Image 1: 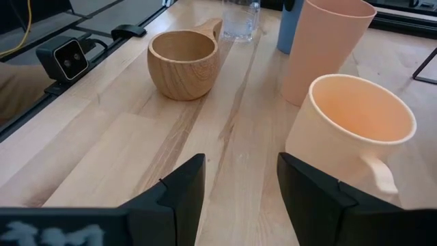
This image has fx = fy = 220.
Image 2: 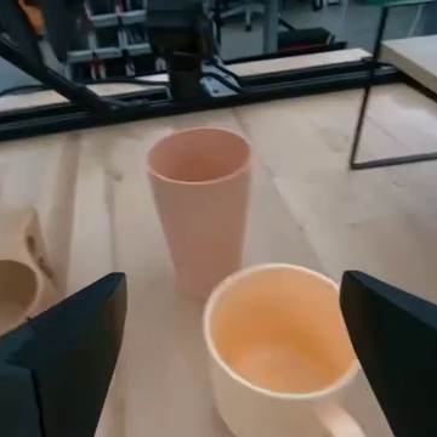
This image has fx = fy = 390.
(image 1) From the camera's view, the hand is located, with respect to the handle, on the left.
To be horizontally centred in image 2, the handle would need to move left.
